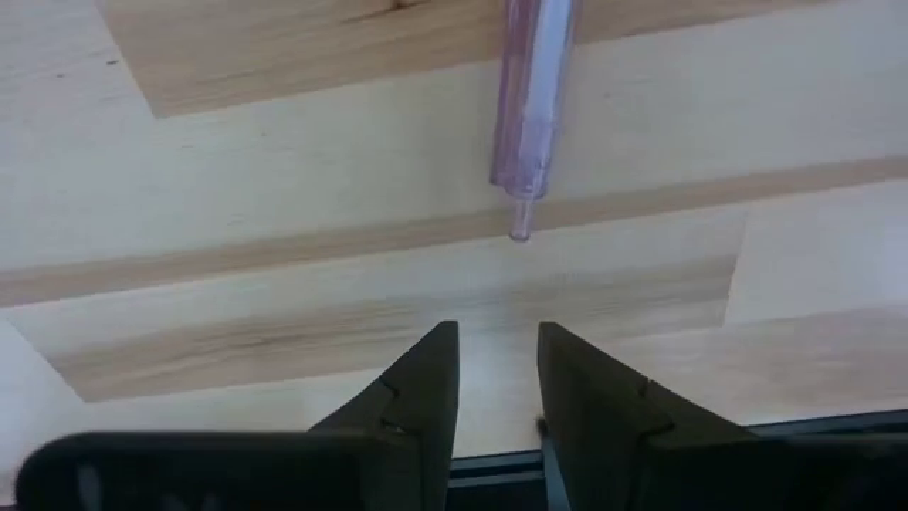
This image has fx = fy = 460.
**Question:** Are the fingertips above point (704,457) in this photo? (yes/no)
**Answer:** Yes.

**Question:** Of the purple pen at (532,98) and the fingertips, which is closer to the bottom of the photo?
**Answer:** The fingertips.

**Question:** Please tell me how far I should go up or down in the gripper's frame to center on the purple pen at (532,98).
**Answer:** Up: 0.053 m.

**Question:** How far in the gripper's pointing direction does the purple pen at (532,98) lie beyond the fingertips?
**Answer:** 0.013 m.

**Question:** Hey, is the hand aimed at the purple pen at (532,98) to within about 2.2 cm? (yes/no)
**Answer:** No.

